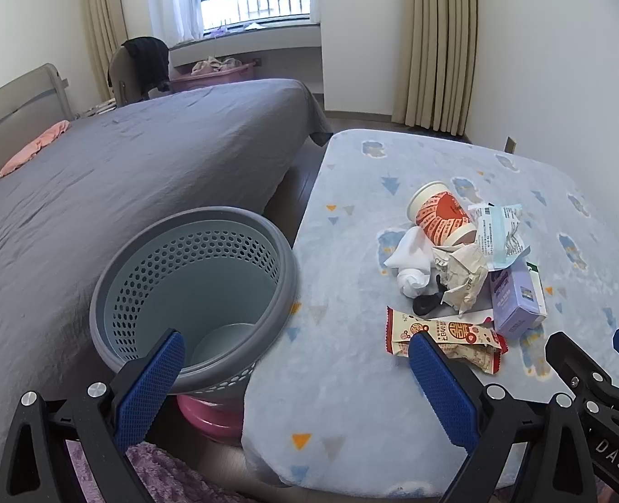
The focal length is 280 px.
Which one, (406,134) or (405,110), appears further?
(405,110)

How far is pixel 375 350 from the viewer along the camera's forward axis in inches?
9.66

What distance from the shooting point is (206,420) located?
40.4 centimetres

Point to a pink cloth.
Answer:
[35,147]

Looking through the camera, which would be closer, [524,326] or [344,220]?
[524,326]

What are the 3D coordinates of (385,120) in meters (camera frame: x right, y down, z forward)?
(0.573, -0.976, 1.868)

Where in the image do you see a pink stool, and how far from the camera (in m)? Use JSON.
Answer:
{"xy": [210, 418], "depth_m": 0.408}

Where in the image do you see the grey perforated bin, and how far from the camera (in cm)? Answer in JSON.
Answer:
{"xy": [196, 295], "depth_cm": 46.0}

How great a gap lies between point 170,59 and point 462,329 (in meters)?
2.888

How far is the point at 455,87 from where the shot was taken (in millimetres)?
1436

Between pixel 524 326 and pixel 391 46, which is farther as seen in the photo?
pixel 391 46

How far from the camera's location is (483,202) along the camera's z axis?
1.351 feet

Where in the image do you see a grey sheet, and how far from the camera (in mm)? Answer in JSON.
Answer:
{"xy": [137, 167], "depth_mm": 502}

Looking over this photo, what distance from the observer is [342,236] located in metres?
0.357

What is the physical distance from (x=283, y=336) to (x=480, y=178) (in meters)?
0.476

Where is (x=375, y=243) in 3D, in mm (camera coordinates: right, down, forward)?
(83, -11, 348)

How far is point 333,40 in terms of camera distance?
60.34 inches

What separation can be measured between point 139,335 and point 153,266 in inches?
4.28

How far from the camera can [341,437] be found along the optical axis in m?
0.189

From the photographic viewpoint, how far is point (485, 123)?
129.7 cm

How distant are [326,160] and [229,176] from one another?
23.9 cm
